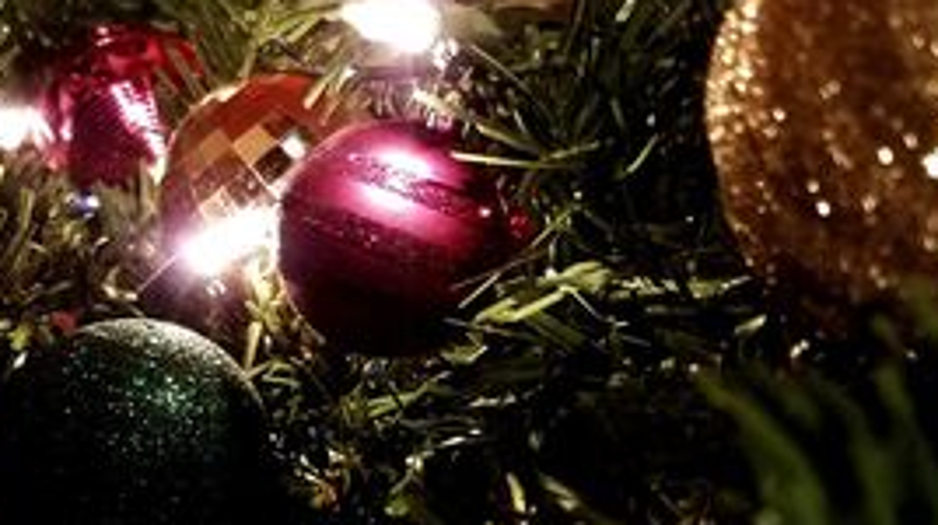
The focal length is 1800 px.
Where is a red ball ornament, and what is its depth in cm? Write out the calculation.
Pixel: (386, 236)
Edges: (327, 341), (446, 134)
Span in the image = √((446 - 327)² + (341 - 134)²) = 239 px
Physical span ≈ 5.2 cm
Depth = focal length · physical span / span in the image = 1800 · 5.2 / 239 = 39.2 cm
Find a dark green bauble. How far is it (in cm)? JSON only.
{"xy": [127, 463], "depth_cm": 40.2}
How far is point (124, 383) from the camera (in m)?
0.405
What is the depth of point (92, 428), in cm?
40.2
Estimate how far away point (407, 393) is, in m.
0.434
